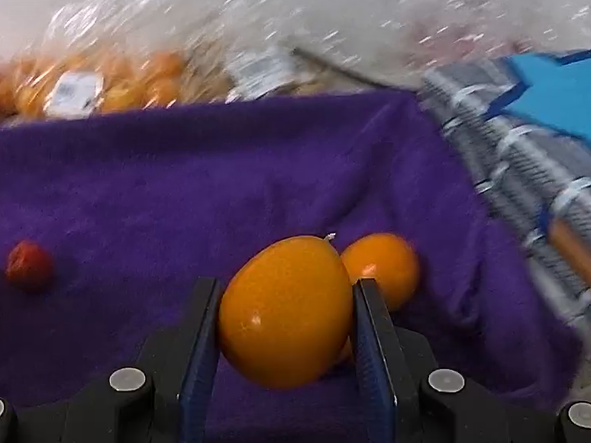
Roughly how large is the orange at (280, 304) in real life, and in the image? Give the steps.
Physical span: about 3.2 cm
Edge pixels: (246, 264), (332, 364)
Span in the image = sqrt((332 - 246)^2 + (364 - 264)^2) = 132 px
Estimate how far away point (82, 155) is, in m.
0.289
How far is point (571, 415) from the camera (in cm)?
6.4
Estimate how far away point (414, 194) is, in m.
0.221
